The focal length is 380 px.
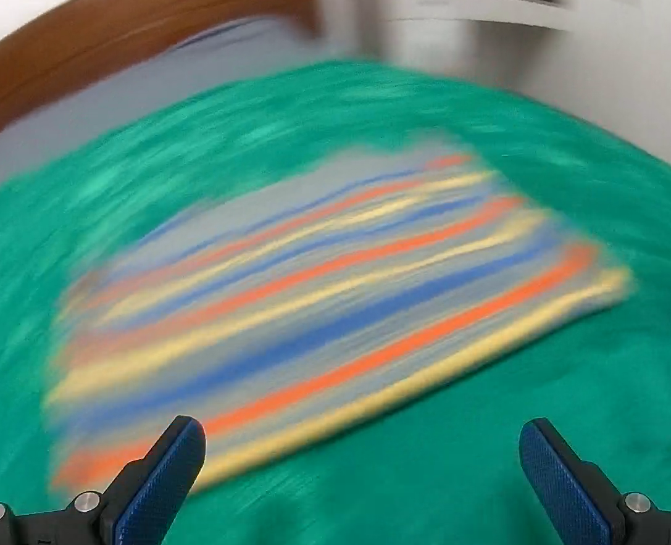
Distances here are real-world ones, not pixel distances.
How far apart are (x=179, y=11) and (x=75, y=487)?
5.854 ft

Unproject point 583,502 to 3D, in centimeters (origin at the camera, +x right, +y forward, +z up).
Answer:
(5.3, 5.7, -4.8)

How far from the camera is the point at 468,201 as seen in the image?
29.9 cm

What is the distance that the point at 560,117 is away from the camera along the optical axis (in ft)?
1.479

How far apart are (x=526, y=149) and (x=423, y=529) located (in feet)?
1.341

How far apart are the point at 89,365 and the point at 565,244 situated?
1.134ft

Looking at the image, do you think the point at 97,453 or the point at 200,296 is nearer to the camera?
the point at 97,453

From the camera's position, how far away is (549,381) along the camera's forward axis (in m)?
0.166

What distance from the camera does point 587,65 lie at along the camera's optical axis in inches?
62.98

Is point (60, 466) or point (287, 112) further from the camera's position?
point (287, 112)

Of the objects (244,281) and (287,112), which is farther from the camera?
(287,112)

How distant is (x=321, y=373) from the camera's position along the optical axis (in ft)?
0.605

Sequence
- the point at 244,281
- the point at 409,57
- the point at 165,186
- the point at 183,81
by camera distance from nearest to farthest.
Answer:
the point at 244,281 → the point at 165,186 → the point at 183,81 → the point at 409,57

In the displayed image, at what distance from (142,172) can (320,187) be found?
30.8 cm

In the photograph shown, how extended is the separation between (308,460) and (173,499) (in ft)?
0.282

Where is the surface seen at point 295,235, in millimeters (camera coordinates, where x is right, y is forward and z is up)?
(-30, 286, 28)

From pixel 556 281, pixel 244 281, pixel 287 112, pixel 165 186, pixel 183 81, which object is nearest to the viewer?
pixel 556 281

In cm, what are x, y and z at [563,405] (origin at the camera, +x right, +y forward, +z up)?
(11.2, 15.4, -6.4)

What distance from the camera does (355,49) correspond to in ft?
5.644

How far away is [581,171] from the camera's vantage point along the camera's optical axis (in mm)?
343

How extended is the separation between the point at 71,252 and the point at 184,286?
0.675 ft

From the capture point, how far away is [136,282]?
11.07 inches

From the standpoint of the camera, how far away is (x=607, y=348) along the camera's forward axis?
0.174m
